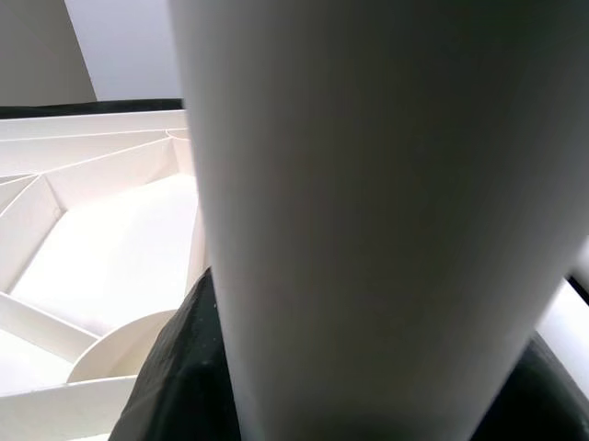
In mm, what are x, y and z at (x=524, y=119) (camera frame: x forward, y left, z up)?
(43, -26, 11)

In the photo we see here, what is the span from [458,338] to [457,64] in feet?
0.129

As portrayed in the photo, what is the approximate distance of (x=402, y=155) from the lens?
45 mm

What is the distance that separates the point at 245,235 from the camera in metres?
0.056

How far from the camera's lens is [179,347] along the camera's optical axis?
0.061m

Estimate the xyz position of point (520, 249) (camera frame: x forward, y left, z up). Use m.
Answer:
(0.051, -0.031, -0.004)

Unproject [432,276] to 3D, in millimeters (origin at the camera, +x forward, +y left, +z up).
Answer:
(50, -18, -8)

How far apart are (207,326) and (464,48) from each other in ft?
0.181

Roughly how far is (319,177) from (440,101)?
16 mm

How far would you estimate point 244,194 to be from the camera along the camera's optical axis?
0.176 ft

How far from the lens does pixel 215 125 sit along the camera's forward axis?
0.174 feet

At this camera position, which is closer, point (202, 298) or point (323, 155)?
point (323, 155)

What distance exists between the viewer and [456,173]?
0.146ft

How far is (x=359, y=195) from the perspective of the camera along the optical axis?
0.047 meters

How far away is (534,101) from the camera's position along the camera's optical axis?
0.138ft

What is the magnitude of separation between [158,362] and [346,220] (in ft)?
0.129

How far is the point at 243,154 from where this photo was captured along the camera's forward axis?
0.051 metres

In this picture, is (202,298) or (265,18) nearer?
(265,18)
